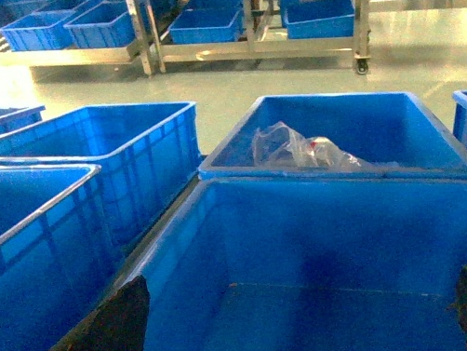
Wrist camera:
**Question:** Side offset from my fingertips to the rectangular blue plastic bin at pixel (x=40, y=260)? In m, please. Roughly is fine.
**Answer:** Maybe 0.25 m left.

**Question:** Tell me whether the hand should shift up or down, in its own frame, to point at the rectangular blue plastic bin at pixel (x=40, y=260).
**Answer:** It's down in the gripper's frame.

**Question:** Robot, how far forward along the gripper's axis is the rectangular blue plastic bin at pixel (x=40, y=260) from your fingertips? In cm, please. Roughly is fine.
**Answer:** Approximately 25 cm.

